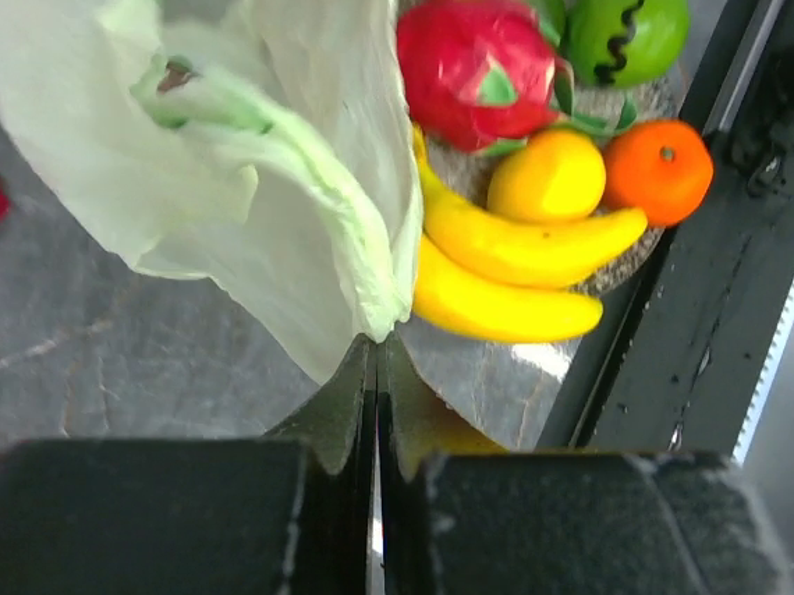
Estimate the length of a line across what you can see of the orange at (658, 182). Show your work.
Physical span ≈ 7.0 cm
Edge pixels: (658, 121), (658, 226)
Span in pixels = 226 - 121 = 105 px
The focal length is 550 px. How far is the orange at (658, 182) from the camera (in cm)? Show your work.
Depth = focal length · physical span / span in pixels = 550 · 7.0 / 105 = 36.7 cm
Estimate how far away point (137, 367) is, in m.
0.335
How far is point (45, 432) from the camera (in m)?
0.319
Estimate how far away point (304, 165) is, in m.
0.125
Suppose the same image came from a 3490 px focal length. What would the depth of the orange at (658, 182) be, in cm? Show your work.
Depth = focal length · physical span / span in pixels = 3490 · 7.0 / 105 = 232.7 cm
